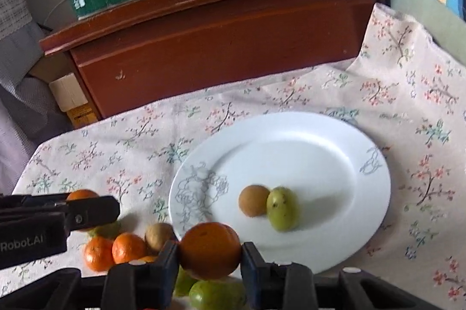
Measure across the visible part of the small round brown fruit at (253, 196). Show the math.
Real size ≈ 2.7 cm
Endpoints: (250, 217), (256, 185)
Size in pixels = √((256 − 250)² + (217 − 185)²) = 33 px
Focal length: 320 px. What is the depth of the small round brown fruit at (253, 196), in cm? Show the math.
Distance = focal length × real size ÷ size in pixels = 320 × 2.7 ÷ 33 = 26.2 cm
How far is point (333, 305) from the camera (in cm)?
8.5
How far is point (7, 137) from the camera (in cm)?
55.8
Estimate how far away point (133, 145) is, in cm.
41.5
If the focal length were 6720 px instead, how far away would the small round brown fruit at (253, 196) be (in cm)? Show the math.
Distance = focal length × real size ÷ size in pixels = 6720 × 2.7 ÷ 33 = 549.8 cm
